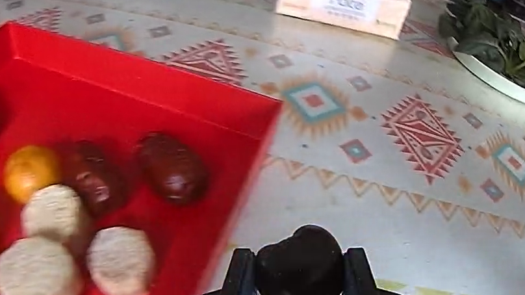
Prompt: will need to grip the date @ column 172, row 167, how wide is it
I need it in millimetres. Reply in plain English.
Response: Maybe 28 millimetres.

Prompt: How far from the date @ column 172, row 167 is the red tray @ column 53, row 91, in millimetres? Reply in plain English.
Response: Best guess: 133 millimetres.

